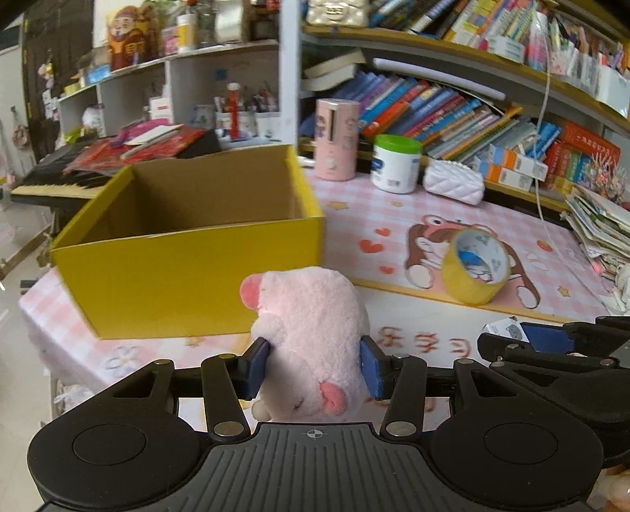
How much extra distance from the camera does the spot at (315,187) have compared with the spot at (291,394), in meters? A rough figure will do.

0.41

Is it the case that the spot at (178,269) is closer to the camera than the spot at (301,104)? (yes/no)

Yes

Give me the range from the camera to the spot at (117,120). Answer in meters. A rough figure will do.

0.84

Range to the spot at (188,254), in meters? A rough figure will do.

0.20

What depth does the camera see the spot at (204,255) at, in meters? A rough figure will do.

0.20

Please give distance of the spot at (178,269) from the spot at (301,104). Answer in meters. A rough figure will do.

0.55

Checking: how far is the spot at (291,394) from the spot at (188,254), in meters? A rough figure will do.

0.13

